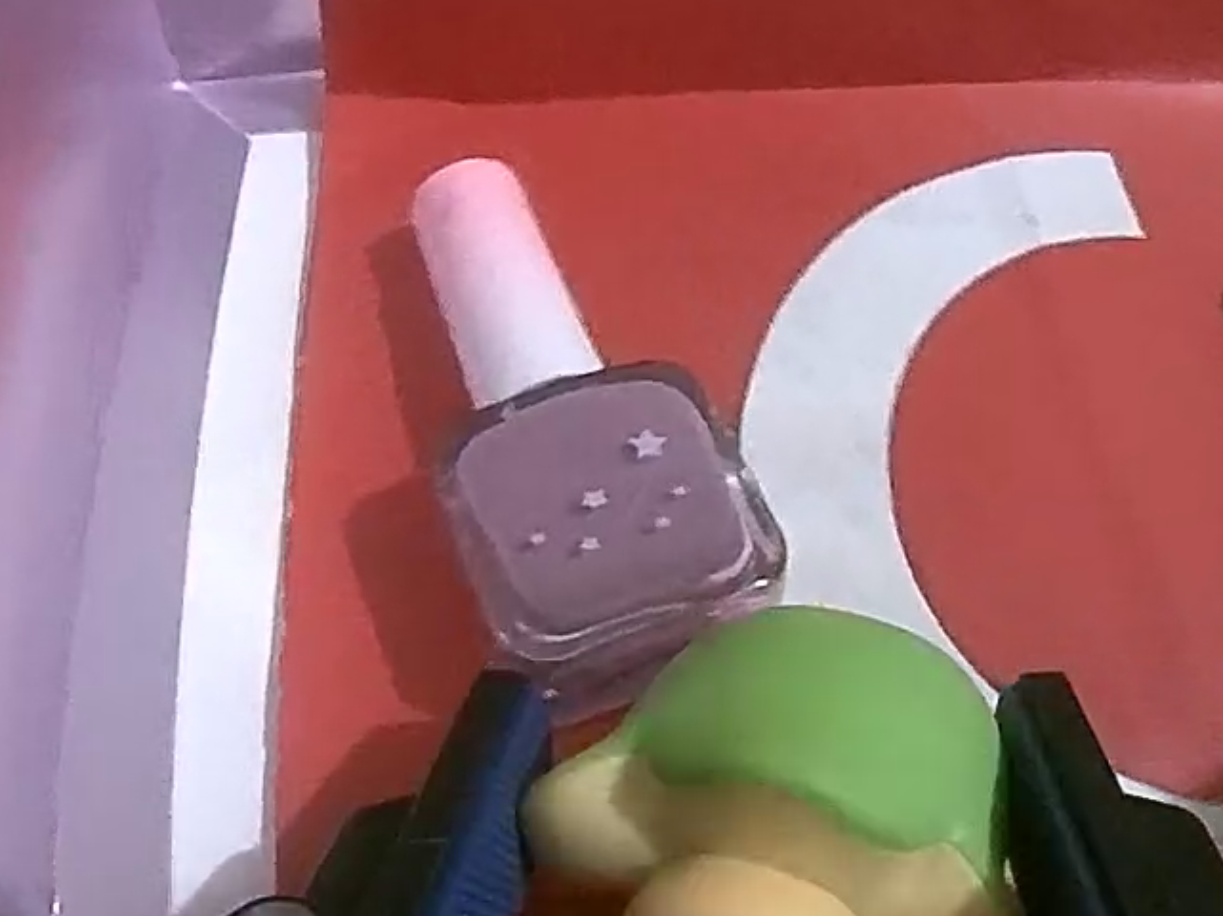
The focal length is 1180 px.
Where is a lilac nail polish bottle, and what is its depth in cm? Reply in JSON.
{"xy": [609, 516], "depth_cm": 13.0}
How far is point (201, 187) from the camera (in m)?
0.18
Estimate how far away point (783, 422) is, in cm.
16.3
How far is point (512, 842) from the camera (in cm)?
9.9
